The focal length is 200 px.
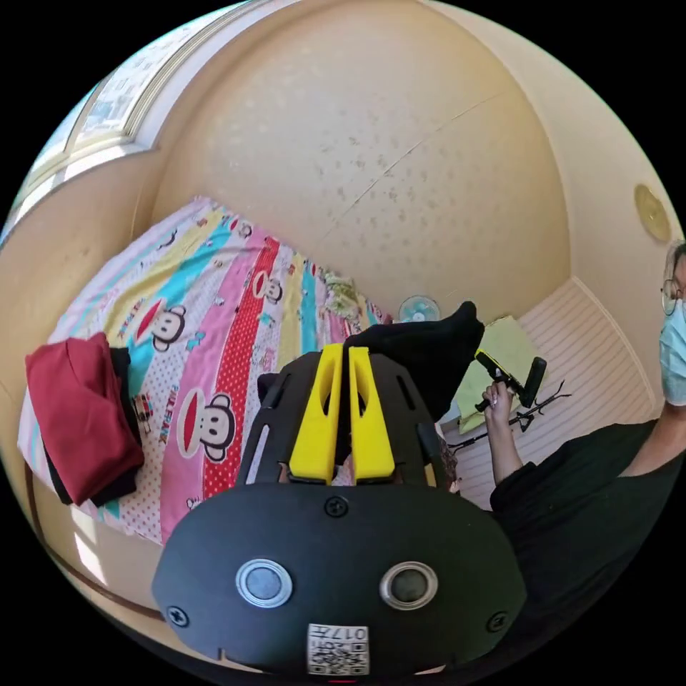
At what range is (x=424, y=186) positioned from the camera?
36.10 inches

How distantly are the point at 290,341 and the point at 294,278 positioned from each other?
446mm

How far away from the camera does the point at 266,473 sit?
0.182 feet

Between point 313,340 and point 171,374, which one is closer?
point 171,374

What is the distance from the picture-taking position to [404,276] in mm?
1400

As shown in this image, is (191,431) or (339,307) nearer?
(191,431)

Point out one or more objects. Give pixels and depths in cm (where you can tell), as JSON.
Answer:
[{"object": "black long sleeve", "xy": [429, 357]}, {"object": "striped cartoon bed", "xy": [214, 343], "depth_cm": 53.6}, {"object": "folded red garment", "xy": [82, 414]}]

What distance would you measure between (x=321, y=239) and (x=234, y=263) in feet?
2.008

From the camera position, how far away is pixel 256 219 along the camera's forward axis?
100.1cm

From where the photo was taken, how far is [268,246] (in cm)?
100.2

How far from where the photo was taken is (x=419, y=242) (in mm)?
1207

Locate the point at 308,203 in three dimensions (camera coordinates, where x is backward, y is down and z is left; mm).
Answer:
(-978, -851, 228)

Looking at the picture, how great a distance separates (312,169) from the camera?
32.72 inches

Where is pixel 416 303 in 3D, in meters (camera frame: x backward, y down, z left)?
(-1.385, -0.334, -0.506)

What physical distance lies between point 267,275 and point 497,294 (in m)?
1.961

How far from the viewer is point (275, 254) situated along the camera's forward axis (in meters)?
1.019

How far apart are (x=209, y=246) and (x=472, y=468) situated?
9.120ft

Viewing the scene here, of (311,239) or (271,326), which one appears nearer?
(271,326)
